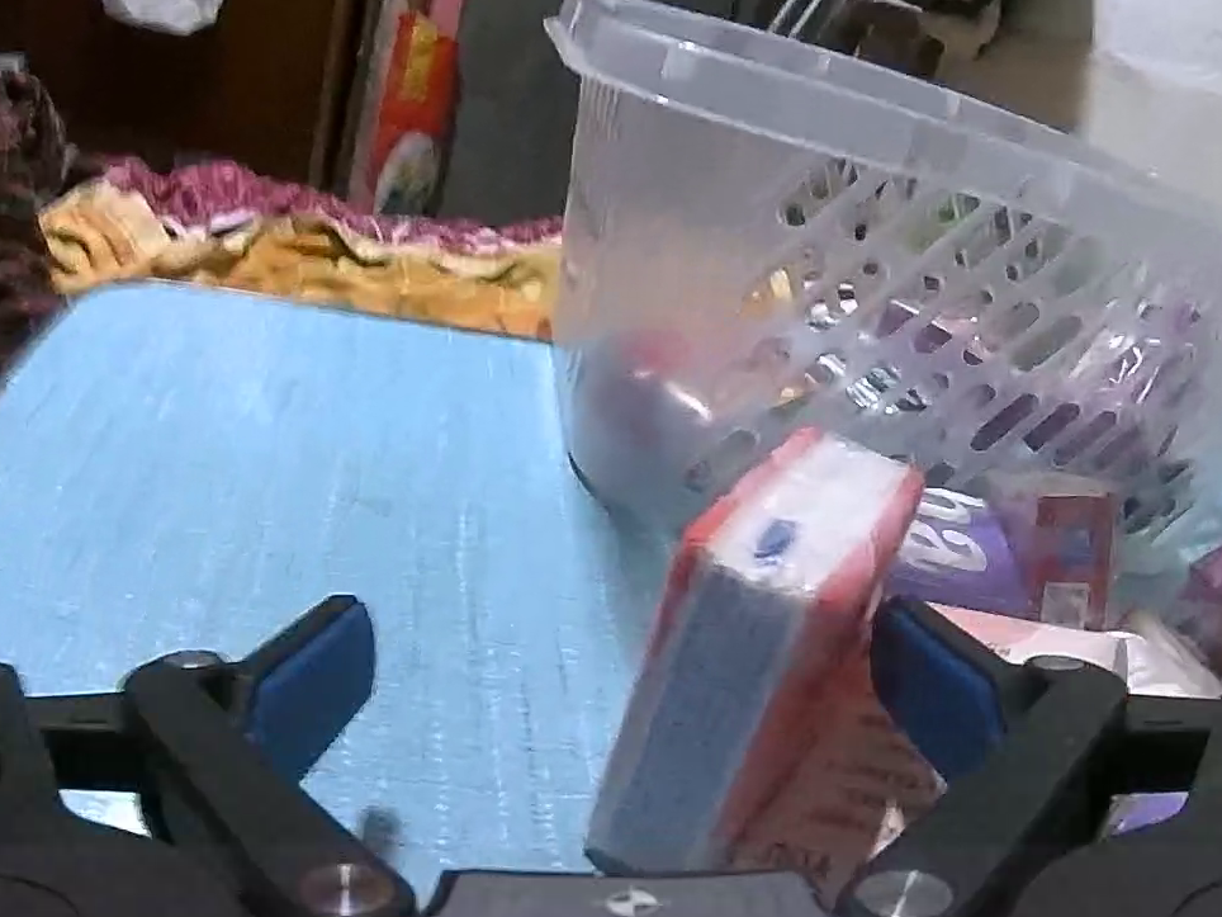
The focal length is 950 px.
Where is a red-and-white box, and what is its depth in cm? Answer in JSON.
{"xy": [789, 638], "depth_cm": 12.8}
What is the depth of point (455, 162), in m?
2.619
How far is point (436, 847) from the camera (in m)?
0.155
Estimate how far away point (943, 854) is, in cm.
6.4
